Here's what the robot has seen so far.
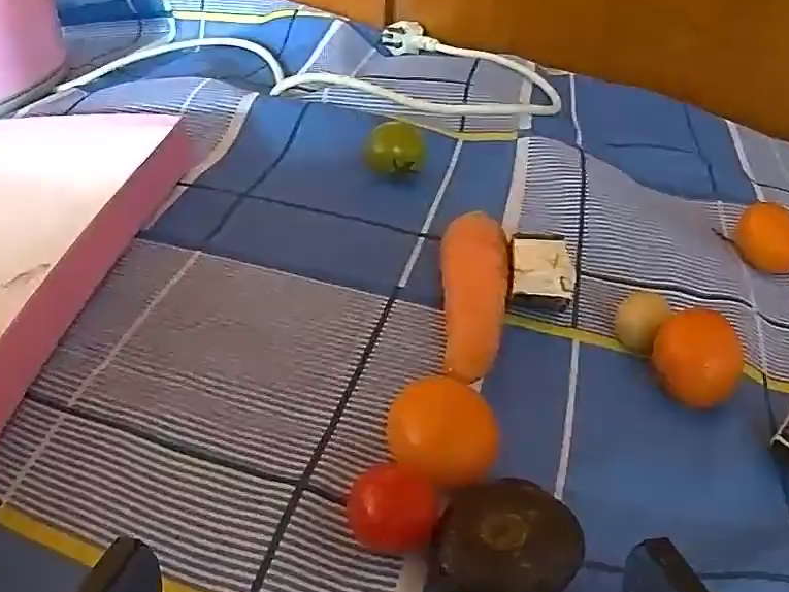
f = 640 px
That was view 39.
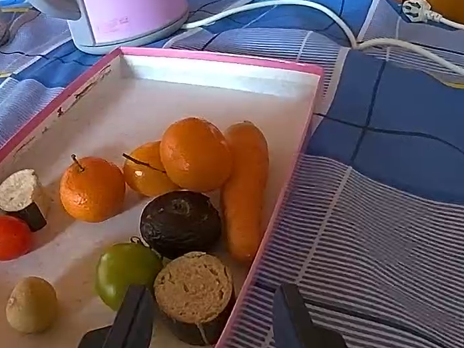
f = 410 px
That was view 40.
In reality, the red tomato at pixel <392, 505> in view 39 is 25 millimetres wide.
